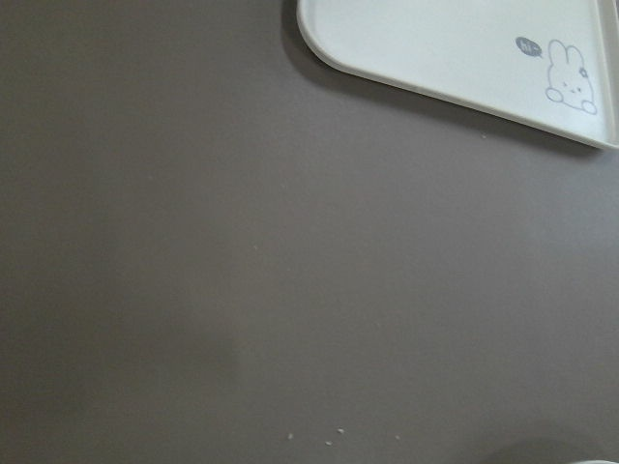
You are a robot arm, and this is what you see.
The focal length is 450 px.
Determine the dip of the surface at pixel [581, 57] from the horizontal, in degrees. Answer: ~0 degrees
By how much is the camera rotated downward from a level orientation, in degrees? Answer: ~64 degrees
